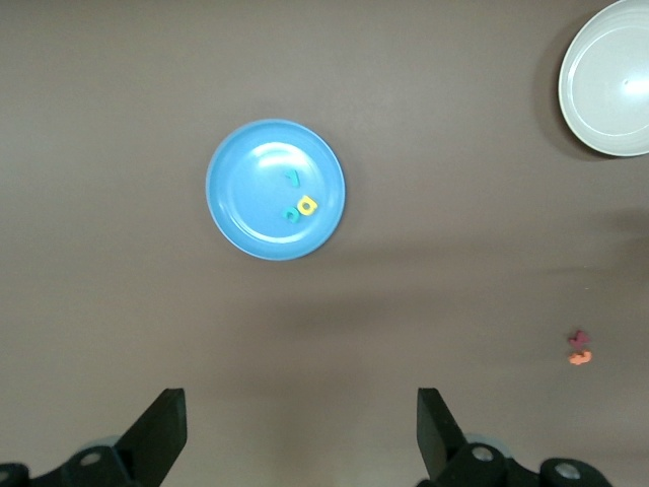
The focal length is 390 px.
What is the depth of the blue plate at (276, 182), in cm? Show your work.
Actual size ≈ 19.8 cm
Edges: (275, 120), (275, 260)
Size in pixels = 260 − 120 = 140 px
Depth = focal length × actual size ÷ size in pixels = 390 × 19.8 ÷ 140 = 55.2 cm
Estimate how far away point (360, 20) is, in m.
0.529
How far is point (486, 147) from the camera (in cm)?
55.5
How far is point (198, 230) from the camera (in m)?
0.596
